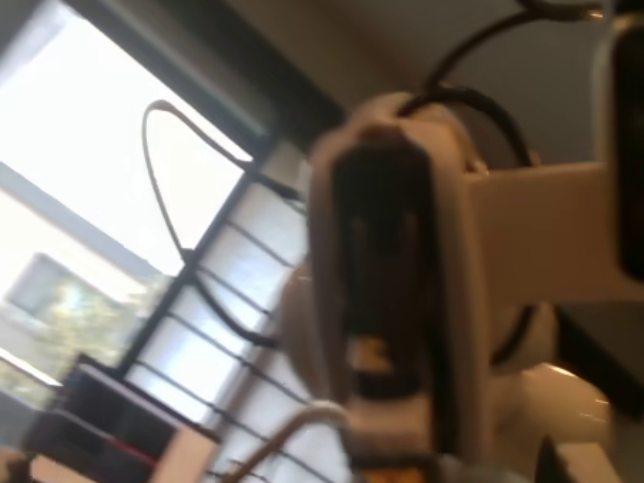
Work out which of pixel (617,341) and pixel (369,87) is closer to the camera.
pixel (369,87)
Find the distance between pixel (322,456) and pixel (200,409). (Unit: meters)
0.44 m
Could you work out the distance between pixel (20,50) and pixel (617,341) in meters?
2.78 m
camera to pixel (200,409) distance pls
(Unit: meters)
2.75 m
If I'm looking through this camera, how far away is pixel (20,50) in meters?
2.81 m
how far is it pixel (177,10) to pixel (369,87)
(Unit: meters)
0.74 m
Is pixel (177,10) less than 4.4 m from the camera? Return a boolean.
true
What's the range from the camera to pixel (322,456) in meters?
2.88 m
